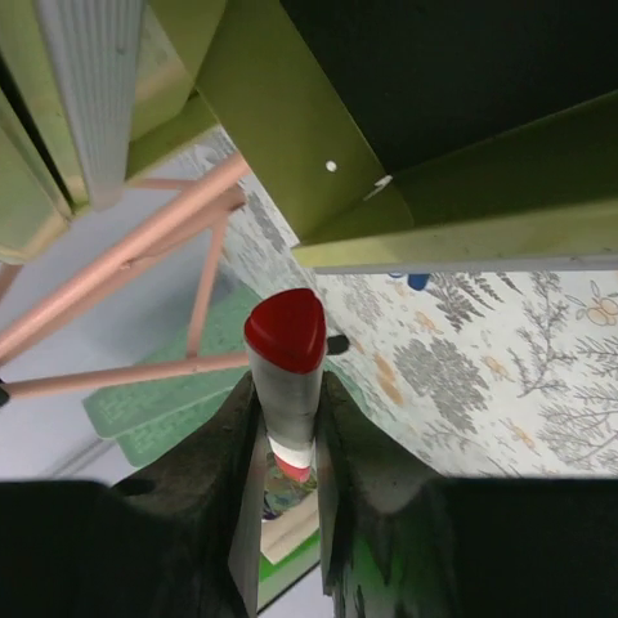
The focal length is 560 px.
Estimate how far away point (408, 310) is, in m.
0.383
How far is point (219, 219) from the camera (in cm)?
43.1
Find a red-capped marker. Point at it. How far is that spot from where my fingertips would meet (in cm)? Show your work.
Where the fingertips would meet: at (291, 384), depth ≈ 14.9 cm
Red-capped marker: at (283, 327), depth ≈ 10.2 cm
Ahead = object depth − fingertip depth = 10.2 − 14.9 = -4.7 cm
Right of the fingertips ≈ -0.1 cm
Down from the fingertips ≈ -1.6 cm
Straight-line distance = √(ahead² + right² + down²) = √((-4.7)² + (-0.1)² + (-1.6)²) = 5.0 cm
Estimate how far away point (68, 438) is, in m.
0.957
